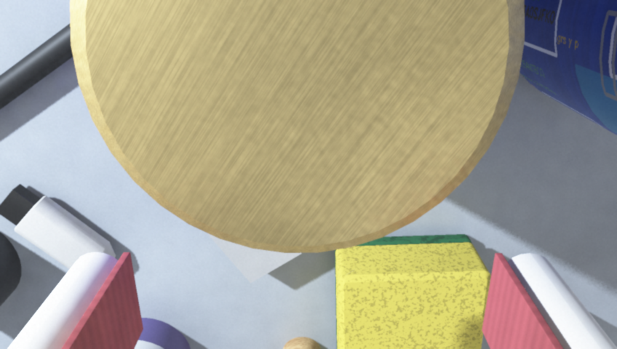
range the sponge at (411, 294) to the can at (297, 107) (centimetres): 13.2
camera-to-sponge at (411, 294) distance (centimetres): 19.2
the spot at pixel (546, 76) ↔ the plug at (52, 227) distance (centimetres): 19.4
distance camera to the plug at (52, 227) (centimetres): 20.4
the spot at pixel (8, 291) depth value (centimetres): 21.6
the spot at pixel (546, 76) or the can at (297, 107) nearer camera: can at (297, 107)
the spot at pixel (436, 195) camera depth (centimetres): 8.7
the spot at pixel (610, 142) camera range (centimetres): 20.0
